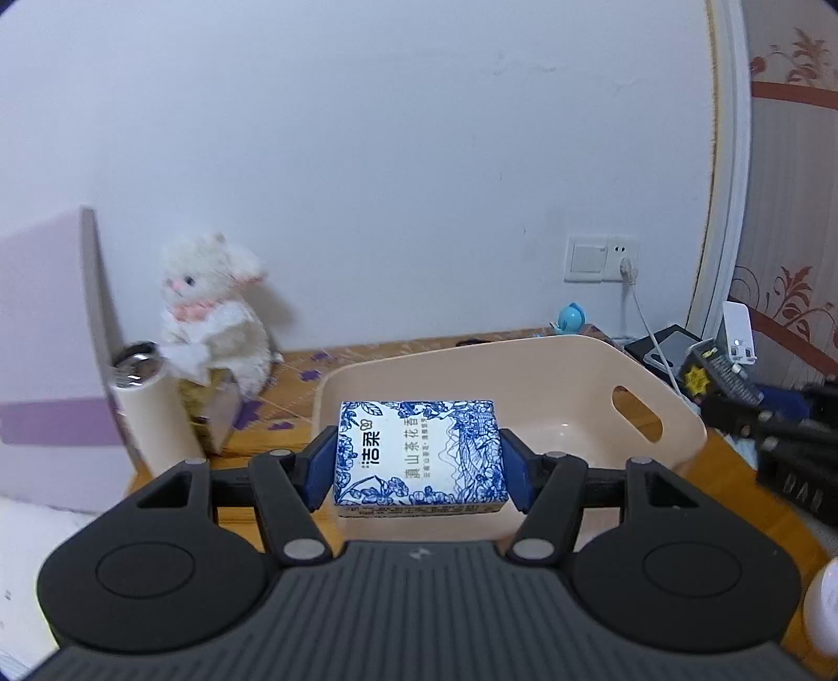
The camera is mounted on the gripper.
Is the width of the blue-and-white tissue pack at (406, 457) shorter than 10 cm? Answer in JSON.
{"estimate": true}

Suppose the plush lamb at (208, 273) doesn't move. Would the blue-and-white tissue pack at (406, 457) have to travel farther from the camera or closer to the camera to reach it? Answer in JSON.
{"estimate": "farther"}

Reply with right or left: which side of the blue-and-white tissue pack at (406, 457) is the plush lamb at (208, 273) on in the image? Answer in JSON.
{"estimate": "left"}

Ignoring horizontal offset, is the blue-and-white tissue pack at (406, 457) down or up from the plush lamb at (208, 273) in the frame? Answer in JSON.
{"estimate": "down"}

